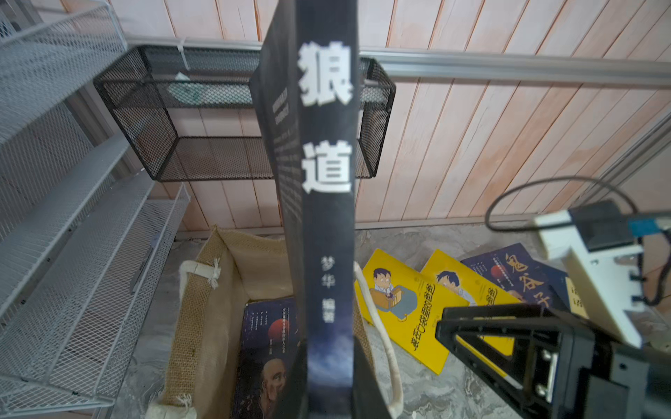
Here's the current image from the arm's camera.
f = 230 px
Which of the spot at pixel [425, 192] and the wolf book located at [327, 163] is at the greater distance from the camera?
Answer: That would be the spot at pixel [425, 192].
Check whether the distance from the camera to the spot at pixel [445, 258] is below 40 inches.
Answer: Yep.
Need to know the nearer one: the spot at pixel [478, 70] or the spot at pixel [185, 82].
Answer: The spot at pixel [185, 82] is closer to the camera.
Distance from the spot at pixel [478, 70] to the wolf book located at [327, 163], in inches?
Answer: roughly 19.1 inches
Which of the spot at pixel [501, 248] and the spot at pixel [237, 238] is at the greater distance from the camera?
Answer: That's the spot at pixel [501, 248].
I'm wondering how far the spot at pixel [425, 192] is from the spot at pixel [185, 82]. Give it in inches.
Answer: ~21.5 inches
